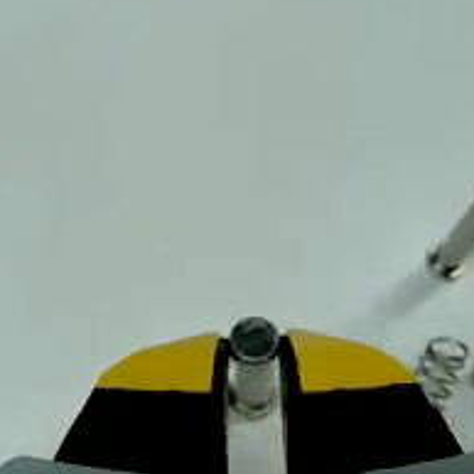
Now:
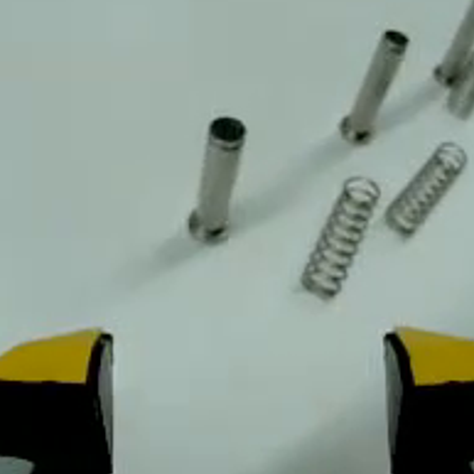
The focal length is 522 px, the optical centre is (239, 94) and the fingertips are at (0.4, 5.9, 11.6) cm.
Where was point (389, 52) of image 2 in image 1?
out of view
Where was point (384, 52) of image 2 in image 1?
out of view
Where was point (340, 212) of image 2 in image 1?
[421, 374]
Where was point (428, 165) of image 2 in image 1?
out of view
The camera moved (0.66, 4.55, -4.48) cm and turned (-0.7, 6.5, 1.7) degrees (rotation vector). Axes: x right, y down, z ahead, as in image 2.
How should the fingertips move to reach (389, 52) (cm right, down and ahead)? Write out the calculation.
Same point in image 1: out of view, so can't triangulate
Depth ≈ 20.4 cm
Right of the camera = (x - centre x) * depth / focal length = (389 - 239) * 20.4 / 522 = 5.9 cm
Down from the camera = (y - centre y) * depth / focal length = (52 - 94) * 20.4 / 522 = -1.6 cm
Offset = (right, down, depth) - fingertips = (5.9, -1.6, 20.4) - (0.4, 5.9, 11.6) = (5.5, -7.5, 8.8) cm
If I closed now, would that point be between the fingertips? no
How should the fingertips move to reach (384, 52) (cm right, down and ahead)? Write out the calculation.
Same point in image 1: out of view, so can't triangulate
Depth ≈ 20.7 cm
Right of the camera ≈ 5.9 cm
Down from the camera ≈ -1.7 cm
Offset = (right, down, depth) - fingertips = (5.9, -1.7, 20.7) - (0.4, 5.9, 11.6) = (5.5, -7.6, 9.1) cm
If I closed now, would that point be between the fingertips? no
